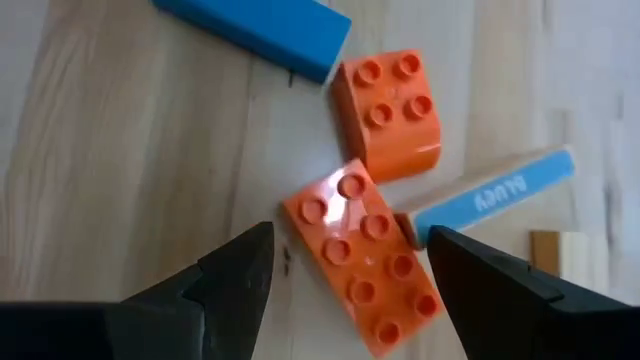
**Relative to the gripper's fingertips, which is farther away, the long orange studded brick seen at x=365, y=261 or the square orange brick seen at x=388, y=113?**
the square orange brick

**Would the small tan block seen at x=545, y=249 be too far away for the gripper fingertips to reach if they can move at most 5 cm in a straight line?**
yes

